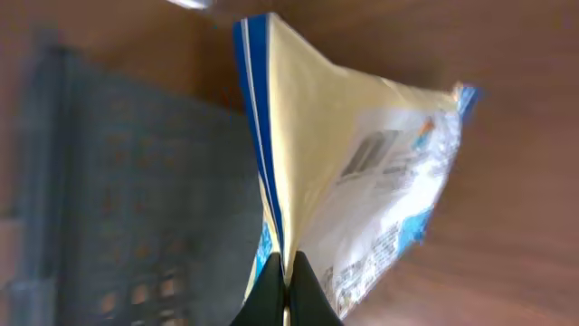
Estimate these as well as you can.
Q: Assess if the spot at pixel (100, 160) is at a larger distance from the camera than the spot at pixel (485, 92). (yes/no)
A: No.
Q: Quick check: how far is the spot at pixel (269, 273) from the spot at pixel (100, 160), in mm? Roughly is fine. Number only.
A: 187
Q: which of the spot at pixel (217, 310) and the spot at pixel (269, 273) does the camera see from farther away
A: spot at pixel (217, 310)
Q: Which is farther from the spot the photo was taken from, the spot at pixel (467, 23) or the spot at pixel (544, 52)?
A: spot at pixel (467, 23)
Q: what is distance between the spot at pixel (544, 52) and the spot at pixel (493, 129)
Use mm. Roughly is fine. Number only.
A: 66
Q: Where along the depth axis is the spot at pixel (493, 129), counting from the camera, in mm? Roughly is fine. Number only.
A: 248
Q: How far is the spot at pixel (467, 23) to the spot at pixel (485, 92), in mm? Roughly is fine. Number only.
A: 68
